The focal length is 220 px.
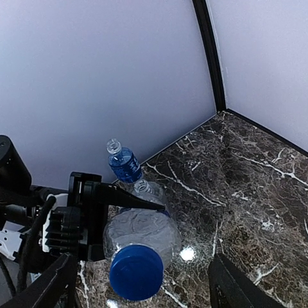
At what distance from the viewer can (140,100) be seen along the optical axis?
64.3cm

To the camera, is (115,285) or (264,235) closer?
(115,285)

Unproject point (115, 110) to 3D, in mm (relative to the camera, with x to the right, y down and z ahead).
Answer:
(-109, -125, 617)

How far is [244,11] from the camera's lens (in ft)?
1.540

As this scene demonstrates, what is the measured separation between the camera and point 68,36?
17.79 inches

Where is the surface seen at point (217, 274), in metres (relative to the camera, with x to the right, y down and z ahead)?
(0.029, 0.053, 0.085)

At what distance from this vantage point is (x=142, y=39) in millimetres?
553

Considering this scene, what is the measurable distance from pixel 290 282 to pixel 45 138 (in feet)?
2.220

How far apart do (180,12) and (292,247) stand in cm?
68.5

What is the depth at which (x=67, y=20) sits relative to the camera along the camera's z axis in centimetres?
43.1

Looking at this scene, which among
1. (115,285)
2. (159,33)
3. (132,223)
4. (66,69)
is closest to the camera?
(115,285)

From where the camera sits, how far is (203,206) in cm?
52.9

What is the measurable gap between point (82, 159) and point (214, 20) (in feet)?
1.943

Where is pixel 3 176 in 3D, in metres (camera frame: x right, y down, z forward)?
(-0.151, 0.022, 0.184)

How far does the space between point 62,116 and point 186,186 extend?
38.3 centimetres

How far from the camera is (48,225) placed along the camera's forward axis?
0.454 ft

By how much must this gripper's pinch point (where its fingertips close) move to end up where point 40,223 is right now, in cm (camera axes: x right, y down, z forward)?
(-7.4, -0.4, 4.1)

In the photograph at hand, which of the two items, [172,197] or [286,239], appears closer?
[286,239]

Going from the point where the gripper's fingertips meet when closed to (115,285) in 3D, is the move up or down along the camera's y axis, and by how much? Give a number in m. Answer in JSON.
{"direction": "down", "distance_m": 0.022}

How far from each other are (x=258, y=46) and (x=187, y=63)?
9.34 inches

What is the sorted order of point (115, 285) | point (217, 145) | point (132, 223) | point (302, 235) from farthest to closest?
point (217, 145) → point (302, 235) → point (132, 223) → point (115, 285)

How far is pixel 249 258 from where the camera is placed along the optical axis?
400mm

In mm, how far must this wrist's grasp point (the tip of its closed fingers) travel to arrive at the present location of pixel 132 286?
26

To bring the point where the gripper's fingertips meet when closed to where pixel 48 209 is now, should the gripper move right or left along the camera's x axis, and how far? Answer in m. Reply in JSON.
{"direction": "left", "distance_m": 0.073}

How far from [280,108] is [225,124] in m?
0.203

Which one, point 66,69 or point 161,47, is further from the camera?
point 161,47

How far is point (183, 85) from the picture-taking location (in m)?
0.697
